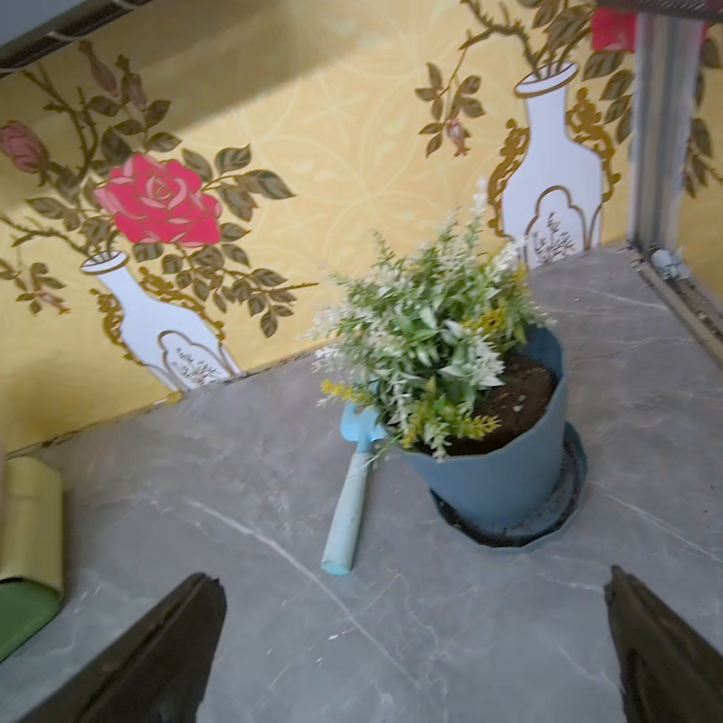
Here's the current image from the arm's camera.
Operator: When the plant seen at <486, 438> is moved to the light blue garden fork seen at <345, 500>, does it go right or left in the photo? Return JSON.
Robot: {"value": "left"}
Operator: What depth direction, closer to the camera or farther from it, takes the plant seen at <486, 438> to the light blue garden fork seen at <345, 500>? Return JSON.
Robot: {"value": "farther"}
